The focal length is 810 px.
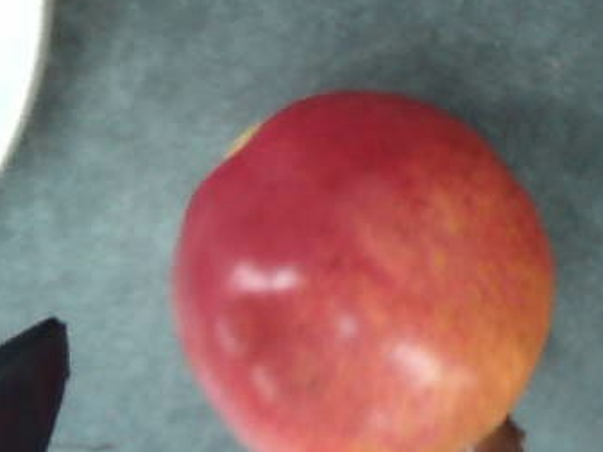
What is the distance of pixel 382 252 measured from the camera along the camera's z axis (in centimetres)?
14.0

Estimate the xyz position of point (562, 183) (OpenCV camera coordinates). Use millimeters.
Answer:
(65, -11, 197)

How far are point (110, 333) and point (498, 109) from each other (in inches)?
4.90

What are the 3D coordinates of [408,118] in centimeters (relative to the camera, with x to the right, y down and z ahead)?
(2.1, -2.1, 15.9)

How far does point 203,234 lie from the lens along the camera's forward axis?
16.0cm

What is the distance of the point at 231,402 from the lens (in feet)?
0.52

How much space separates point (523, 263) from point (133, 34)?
0.412 feet

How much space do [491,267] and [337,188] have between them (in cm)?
3.1

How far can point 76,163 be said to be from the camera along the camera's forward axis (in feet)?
0.76

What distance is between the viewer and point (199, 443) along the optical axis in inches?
9.22

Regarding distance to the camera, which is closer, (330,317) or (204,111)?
(330,317)

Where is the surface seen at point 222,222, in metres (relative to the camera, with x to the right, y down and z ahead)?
(-0.015, -0.001, 0.157)

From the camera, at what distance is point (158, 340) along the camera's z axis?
0.763 ft

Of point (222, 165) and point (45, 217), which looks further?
point (45, 217)

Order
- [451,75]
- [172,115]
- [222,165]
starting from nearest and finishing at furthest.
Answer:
[222,165], [451,75], [172,115]

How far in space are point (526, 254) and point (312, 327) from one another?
0.146ft

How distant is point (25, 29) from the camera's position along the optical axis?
20.9 cm

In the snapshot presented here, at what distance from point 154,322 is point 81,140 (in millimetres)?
55

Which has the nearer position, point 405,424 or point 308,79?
point 405,424

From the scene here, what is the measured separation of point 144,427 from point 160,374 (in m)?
0.02

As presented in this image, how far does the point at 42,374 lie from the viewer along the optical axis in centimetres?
11.4

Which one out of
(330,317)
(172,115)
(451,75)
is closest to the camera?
(330,317)

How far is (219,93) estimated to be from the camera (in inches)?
8.51
